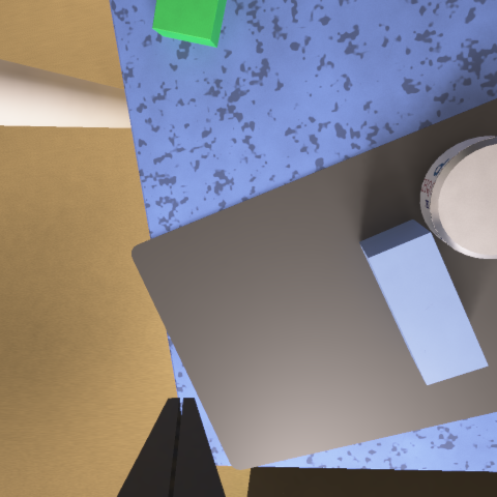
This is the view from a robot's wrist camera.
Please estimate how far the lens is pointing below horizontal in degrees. Roughly 74 degrees.
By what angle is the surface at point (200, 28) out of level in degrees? Roughly 0 degrees.
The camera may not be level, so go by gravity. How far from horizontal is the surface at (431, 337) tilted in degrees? Roughly 0 degrees.
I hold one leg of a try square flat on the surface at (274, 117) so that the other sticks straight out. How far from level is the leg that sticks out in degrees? Roughly 90 degrees.
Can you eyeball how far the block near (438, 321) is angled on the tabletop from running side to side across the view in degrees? Roughly 64 degrees.
